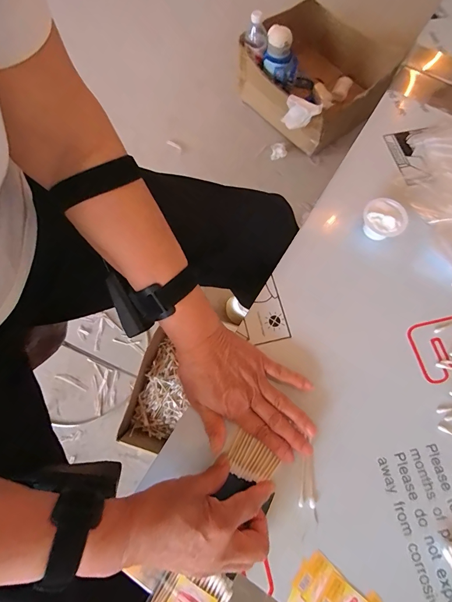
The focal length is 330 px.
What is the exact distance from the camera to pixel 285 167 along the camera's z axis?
103.4 cm

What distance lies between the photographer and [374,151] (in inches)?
19.13

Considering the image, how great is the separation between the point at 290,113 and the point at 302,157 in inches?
5.24

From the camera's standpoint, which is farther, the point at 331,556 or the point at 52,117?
the point at 331,556

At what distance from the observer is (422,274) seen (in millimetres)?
417

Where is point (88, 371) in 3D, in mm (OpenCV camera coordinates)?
(-339, 174, 813)

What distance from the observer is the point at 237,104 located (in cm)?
110.5

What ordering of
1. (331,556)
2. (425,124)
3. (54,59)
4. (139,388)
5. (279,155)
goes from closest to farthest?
(54,59) → (331,556) → (425,124) → (139,388) → (279,155)

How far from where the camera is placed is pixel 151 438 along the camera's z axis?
0.744 m

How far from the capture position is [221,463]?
0.340 m

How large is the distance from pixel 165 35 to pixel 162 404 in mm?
1179

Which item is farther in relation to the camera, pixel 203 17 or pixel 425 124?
pixel 203 17

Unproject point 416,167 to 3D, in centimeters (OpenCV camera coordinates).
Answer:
(27.1, -19.0, 47.0)

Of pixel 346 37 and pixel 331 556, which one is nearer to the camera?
pixel 331 556

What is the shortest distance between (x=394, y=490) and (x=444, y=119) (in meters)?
0.514

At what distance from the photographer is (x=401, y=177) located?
46.6 cm

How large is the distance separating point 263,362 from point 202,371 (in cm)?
7.0

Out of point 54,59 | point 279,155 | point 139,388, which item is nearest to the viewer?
point 54,59

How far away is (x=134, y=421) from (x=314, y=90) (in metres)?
1.115

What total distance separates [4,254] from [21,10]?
0.591 feet

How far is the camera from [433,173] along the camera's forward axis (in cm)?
46.2

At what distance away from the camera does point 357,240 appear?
439 mm

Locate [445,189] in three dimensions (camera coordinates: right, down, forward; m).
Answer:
(0.301, -0.153, 0.452)
